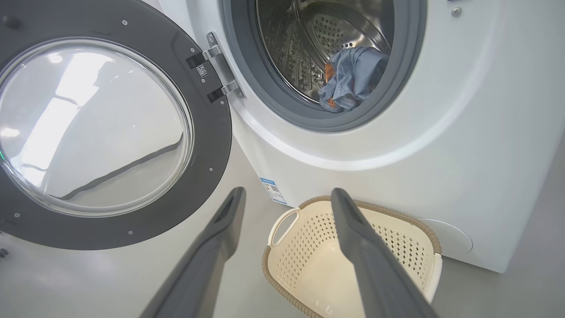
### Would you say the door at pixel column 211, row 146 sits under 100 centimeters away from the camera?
Yes

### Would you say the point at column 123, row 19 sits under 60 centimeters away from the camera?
Yes

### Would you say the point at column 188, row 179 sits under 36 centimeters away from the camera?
No

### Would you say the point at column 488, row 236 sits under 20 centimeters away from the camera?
No

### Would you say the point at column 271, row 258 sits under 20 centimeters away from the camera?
No

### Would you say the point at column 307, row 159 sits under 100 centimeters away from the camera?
Yes

